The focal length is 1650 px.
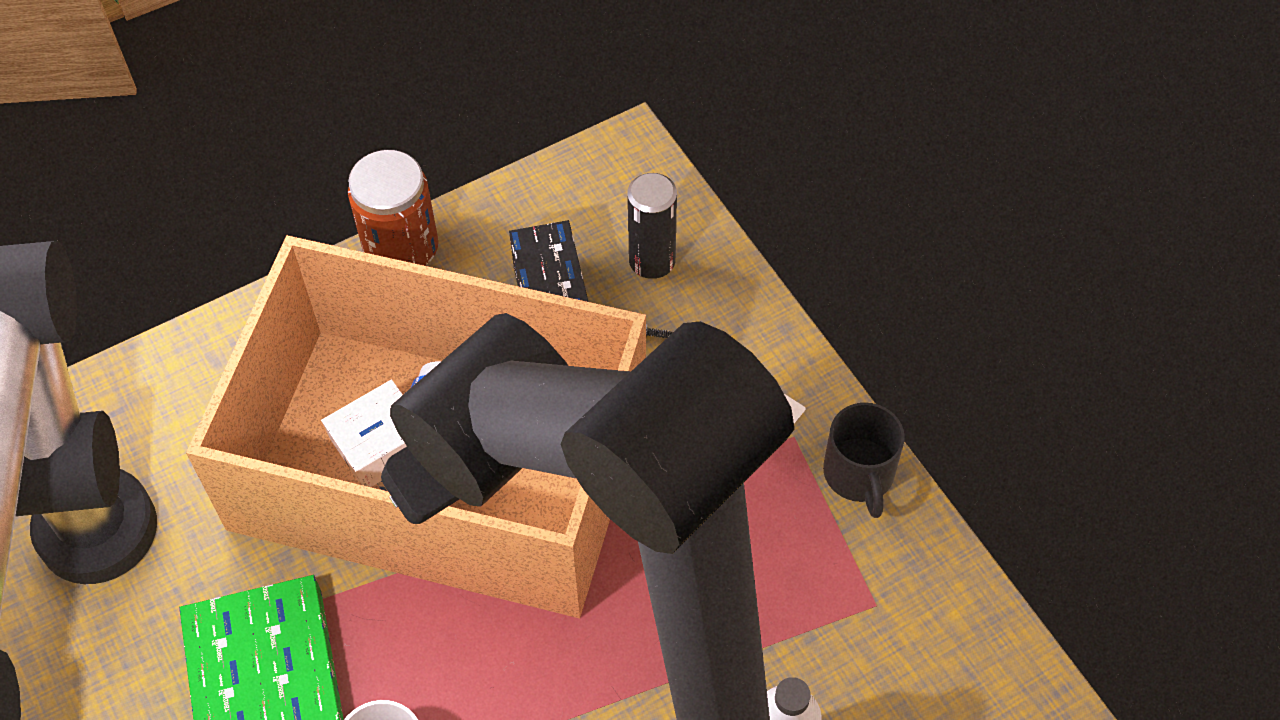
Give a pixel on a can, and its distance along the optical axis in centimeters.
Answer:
(652, 225), 176.6 centimeters

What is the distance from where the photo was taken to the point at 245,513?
164.5 cm

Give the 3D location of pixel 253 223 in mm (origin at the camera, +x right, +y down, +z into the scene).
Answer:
(-689, -243, 2938)

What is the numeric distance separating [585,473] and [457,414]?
0.16 metres

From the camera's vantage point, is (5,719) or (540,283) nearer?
(5,719)

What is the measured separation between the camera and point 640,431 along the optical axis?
862 millimetres

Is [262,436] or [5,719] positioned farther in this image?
[262,436]

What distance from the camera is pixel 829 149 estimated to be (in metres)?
3.02

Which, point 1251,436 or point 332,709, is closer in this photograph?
point 332,709

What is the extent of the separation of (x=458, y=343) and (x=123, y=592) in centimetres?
42.5

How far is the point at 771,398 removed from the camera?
888 millimetres

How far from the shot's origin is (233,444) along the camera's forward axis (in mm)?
1640

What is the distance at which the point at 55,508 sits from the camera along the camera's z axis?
155.4 centimetres

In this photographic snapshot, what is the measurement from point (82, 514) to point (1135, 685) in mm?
1598

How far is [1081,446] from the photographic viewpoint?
269.3cm

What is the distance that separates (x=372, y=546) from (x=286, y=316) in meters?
0.26

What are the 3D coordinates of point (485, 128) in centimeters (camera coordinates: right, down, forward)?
(-28.6, -42.8, 304.7)

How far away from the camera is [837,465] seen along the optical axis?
5.488 ft

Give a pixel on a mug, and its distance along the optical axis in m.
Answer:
(863,446), 1.741 m
